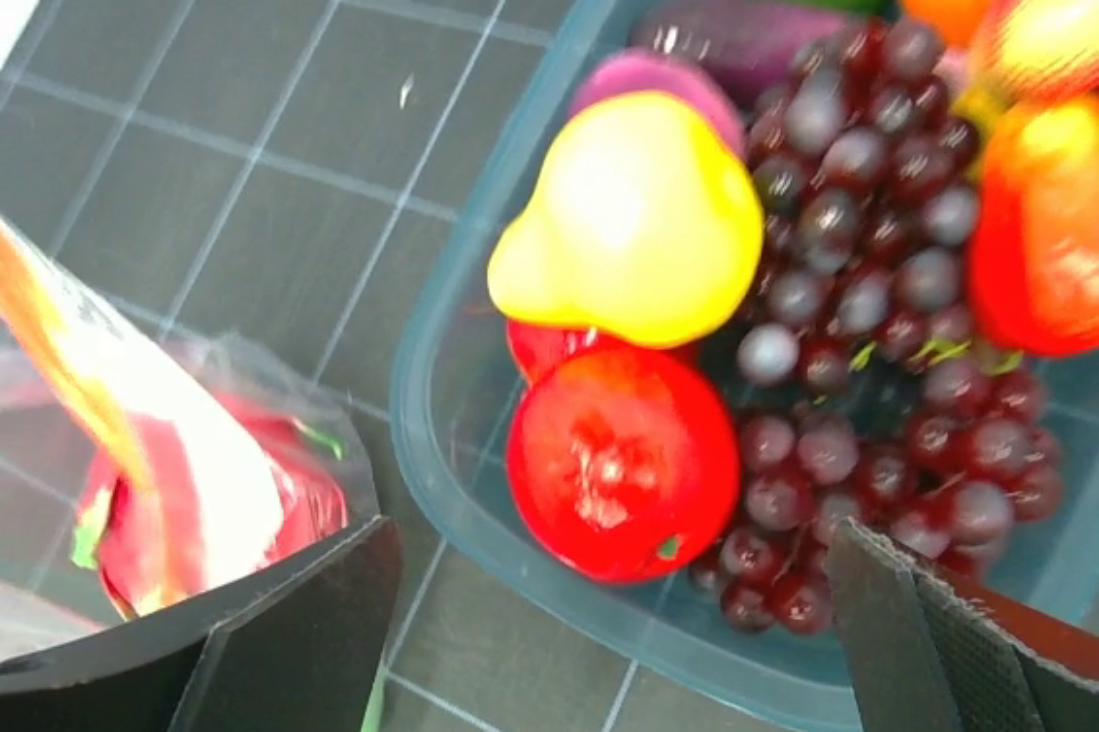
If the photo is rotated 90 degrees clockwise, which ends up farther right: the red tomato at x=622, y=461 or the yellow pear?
The yellow pear
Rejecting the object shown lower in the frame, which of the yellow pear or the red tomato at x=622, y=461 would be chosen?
The yellow pear
